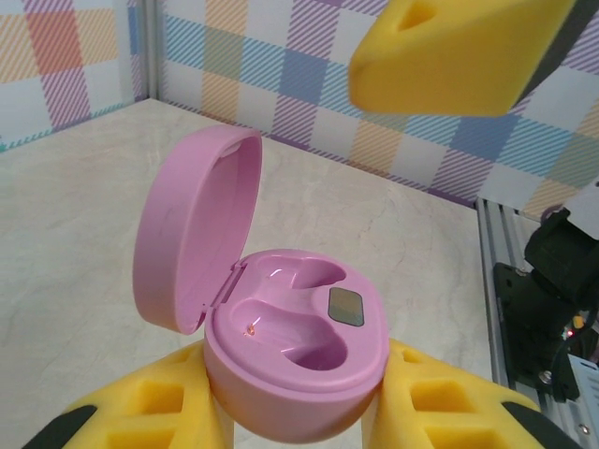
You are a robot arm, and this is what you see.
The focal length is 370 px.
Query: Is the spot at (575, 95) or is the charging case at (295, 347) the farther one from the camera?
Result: My answer is the spot at (575, 95).
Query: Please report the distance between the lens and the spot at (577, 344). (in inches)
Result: It's about 17.7 in away.
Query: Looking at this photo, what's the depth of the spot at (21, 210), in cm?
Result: 44.3 cm.
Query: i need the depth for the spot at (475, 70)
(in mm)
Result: Close to 68 mm.
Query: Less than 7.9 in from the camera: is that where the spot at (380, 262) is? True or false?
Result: False.
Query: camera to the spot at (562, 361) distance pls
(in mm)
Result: The spot at (562, 361) sits about 405 mm away.
